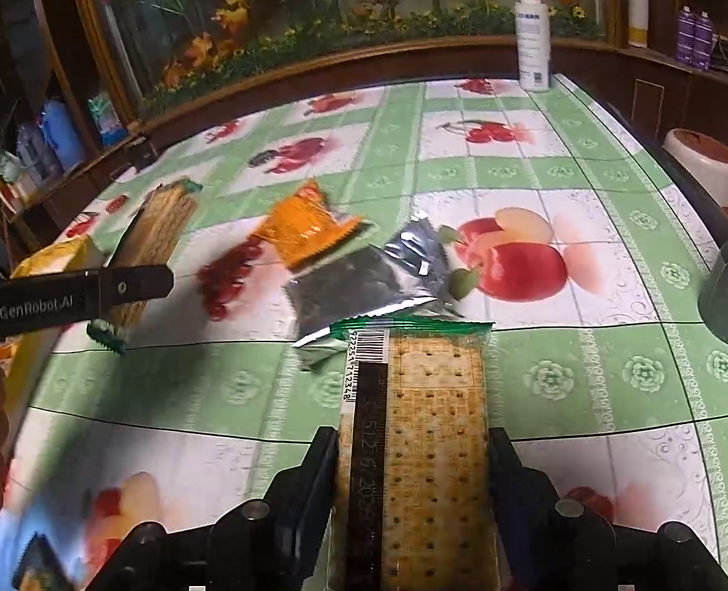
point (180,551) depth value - 6.2 centimeters.
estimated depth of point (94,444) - 18.6 centimeters.
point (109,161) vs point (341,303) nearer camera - Point (341,303).
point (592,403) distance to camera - 13.8 centimeters.
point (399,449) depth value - 10.2 centimeters.
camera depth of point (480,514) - 8.6 centimeters.
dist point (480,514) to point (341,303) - 11.6 centimeters.
